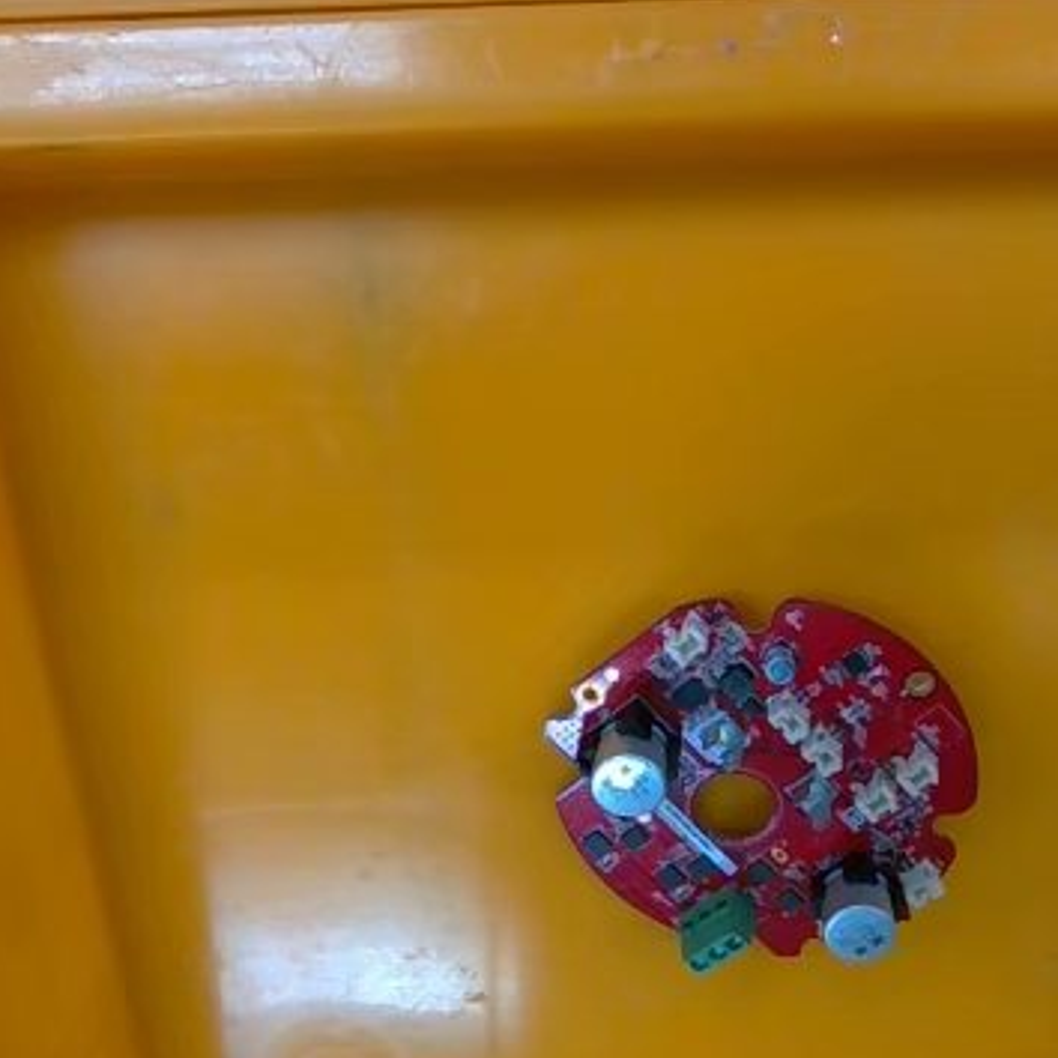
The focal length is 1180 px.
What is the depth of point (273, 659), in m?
0.25
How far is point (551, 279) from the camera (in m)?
0.23
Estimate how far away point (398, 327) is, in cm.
22.7
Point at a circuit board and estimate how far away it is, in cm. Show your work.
Location: (847, 736)
Opposite edges: (567, 717), (940, 815)
Size in the image = √((940 - 567)² + (815 - 717)²) = 386 px
Actual size ≈ 8.5 cm
Depth = focal length × actual size / size in the image = 1180 × 8.5 / 386 = 26.0 cm
